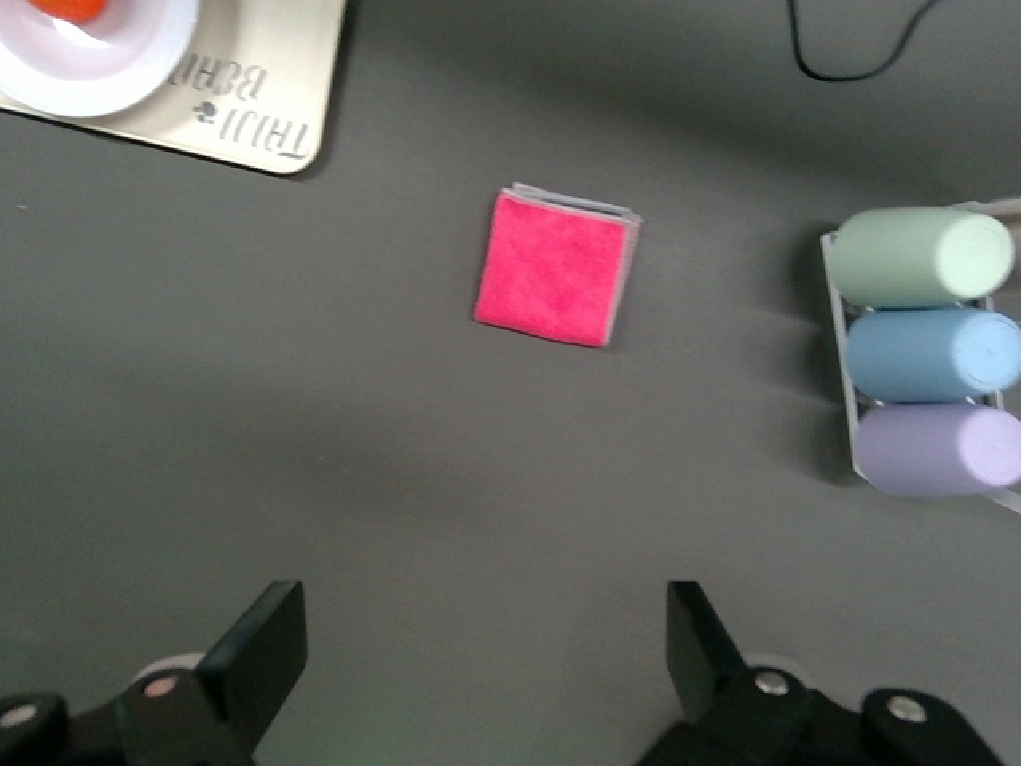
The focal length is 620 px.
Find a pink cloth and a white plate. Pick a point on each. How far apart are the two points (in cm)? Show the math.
Pink cloth: pixel (559, 259), depth ≈ 53.0 cm
White plate: pixel (93, 67), depth ≈ 53.0 cm
Offset across the image ≈ 43.7 cm
Depth offset = 53.0 - 53.0 = 0.0 cm
Straight-line distance = sqrt(offset across the image^2 + depth offset^2) = sqrt(43.7^2 + 0.0^2) = 43.7 cm
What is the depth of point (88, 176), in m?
0.551
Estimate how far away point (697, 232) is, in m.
0.539
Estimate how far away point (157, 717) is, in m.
0.098
